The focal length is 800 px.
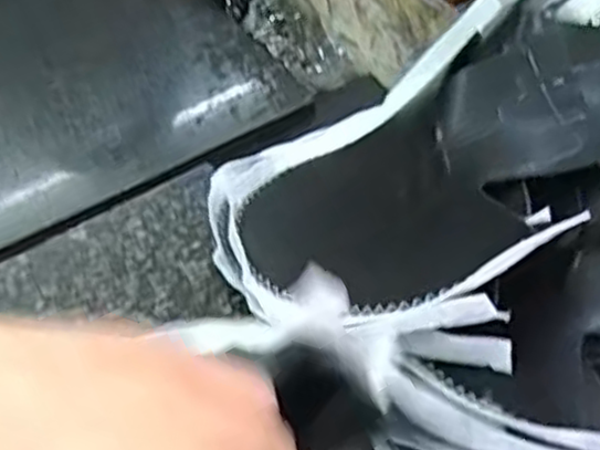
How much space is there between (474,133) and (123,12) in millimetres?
359

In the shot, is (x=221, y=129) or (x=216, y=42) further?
(x=216, y=42)

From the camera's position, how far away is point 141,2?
67.7 centimetres

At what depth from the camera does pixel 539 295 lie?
419 mm

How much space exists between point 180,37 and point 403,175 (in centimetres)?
28.1

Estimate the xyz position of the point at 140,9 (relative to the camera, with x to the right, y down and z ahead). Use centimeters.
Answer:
(-13.5, -18.3, 67.1)

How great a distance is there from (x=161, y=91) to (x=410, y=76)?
7.52 inches

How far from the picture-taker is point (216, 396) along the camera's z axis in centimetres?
21.6

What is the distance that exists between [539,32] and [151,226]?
26.8 cm

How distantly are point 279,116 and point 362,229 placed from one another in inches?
7.02

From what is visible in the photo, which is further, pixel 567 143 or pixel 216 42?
pixel 216 42

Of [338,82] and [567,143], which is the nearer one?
[567,143]

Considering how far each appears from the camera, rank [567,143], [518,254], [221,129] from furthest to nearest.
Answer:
[221,129], [567,143], [518,254]

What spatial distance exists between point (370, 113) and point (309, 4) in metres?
0.160

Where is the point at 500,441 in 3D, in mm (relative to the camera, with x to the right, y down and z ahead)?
(91, 97, 371)

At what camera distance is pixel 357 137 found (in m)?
0.552

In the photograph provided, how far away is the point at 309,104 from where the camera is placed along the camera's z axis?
0.612 meters

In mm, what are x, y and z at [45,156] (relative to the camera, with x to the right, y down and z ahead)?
(-180, -49, 569)

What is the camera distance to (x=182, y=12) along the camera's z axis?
0.670 metres

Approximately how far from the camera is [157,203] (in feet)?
1.767

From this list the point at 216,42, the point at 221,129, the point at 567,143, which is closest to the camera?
the point at 567,143

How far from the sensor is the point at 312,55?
65.6 centimetres

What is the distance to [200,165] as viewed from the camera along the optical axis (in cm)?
56.5
